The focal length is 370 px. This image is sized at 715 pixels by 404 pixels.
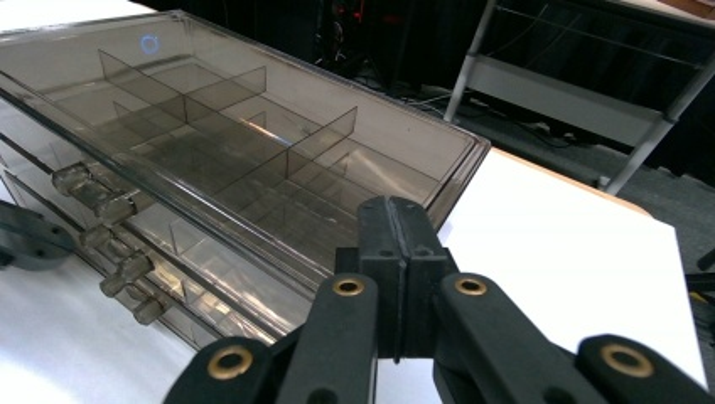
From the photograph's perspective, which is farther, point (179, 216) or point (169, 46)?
point (169, 46)

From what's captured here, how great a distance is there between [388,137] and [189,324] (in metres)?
0.144

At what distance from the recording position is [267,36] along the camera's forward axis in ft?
4.996

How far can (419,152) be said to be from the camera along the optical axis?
0.211 meters

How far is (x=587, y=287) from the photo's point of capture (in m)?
0.264

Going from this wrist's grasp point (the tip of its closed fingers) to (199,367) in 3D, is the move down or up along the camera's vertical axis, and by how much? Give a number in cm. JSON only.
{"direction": "down", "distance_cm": 1.7}

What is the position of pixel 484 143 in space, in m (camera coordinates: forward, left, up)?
(0.185, -0.064, 0.029)

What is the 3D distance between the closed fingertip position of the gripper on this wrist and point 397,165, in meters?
0.107

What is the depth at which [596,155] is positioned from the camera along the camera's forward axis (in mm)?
1925

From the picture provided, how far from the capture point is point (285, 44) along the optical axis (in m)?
1.521

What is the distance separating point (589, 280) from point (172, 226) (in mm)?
280

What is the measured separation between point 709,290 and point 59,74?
141.5 centimetres

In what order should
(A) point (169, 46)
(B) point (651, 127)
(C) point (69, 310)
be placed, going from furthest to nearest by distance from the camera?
1. (B) point (651, 127)
2. (A) point (169, 46)
3. (C) point (69, 310)

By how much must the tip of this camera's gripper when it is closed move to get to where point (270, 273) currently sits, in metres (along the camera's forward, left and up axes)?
(-0.010, 0.033, -0.014)

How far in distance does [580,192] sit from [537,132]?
1.850 meters

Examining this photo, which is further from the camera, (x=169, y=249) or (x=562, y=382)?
(x=169, y=249)

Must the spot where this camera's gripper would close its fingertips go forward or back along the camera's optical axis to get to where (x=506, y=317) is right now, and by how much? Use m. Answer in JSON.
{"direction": "back", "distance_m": 0.052}

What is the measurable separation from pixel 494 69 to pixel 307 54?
807 millimetres

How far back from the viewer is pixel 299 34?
1.478 meters

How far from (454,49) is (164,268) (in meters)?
1.926

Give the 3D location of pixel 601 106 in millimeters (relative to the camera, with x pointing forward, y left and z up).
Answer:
(1477, -991, 385)

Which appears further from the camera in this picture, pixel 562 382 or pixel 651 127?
pixel 651 127

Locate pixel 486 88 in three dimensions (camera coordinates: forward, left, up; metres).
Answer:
(1.648, -0.584, 0.512)

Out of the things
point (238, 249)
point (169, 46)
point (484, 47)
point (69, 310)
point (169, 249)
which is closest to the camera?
point (238, 249)

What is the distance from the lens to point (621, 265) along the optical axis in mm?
287

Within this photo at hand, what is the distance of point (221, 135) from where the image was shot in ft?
0.669

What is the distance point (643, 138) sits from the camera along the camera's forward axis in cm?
142.5
